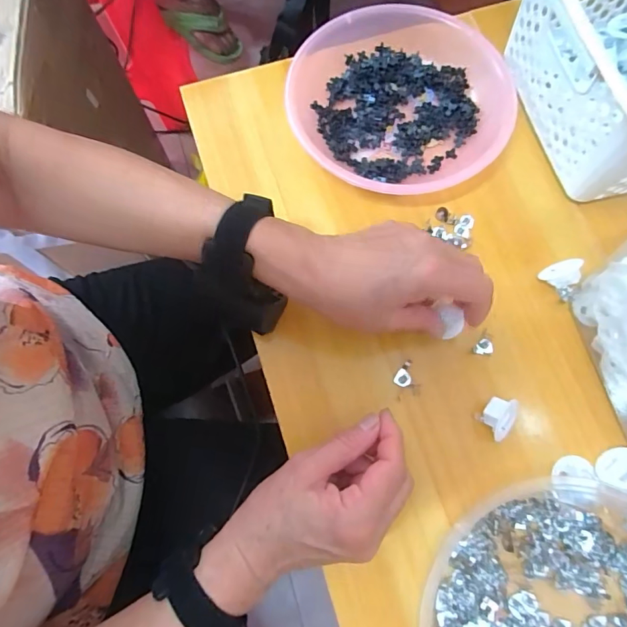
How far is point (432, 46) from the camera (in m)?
0.387
